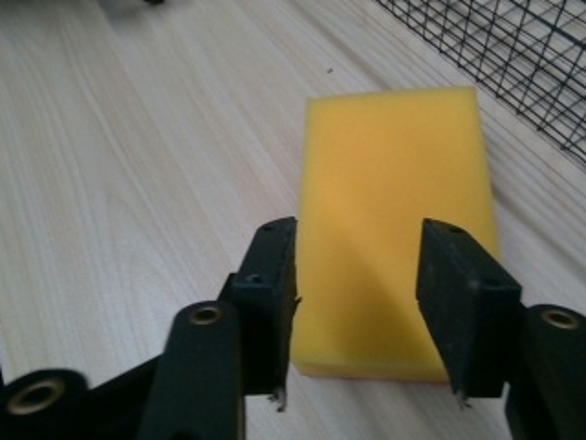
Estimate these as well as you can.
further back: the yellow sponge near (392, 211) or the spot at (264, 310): The yellow sponge near (392, 211)
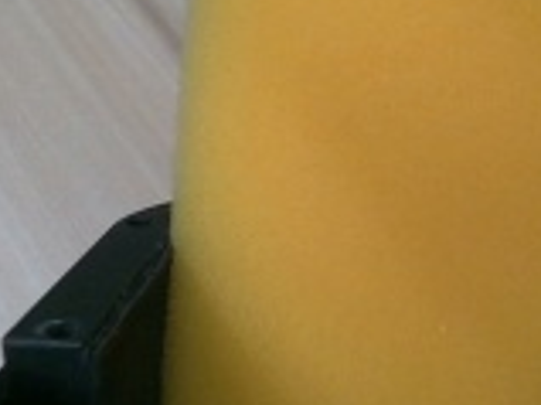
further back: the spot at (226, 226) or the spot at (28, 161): The spot at (28, 161)
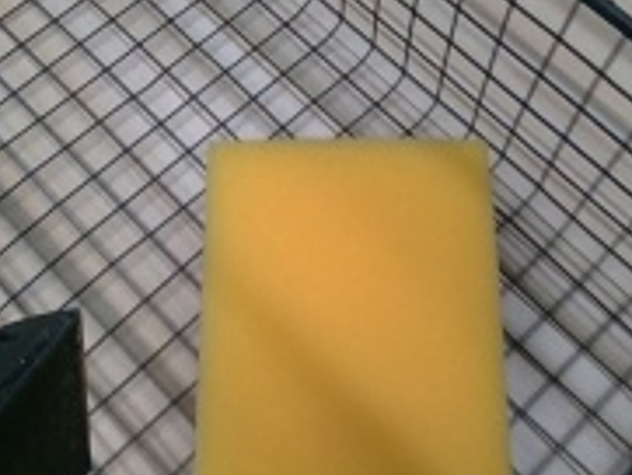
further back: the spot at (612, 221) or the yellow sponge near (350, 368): The spot at (612, 221)
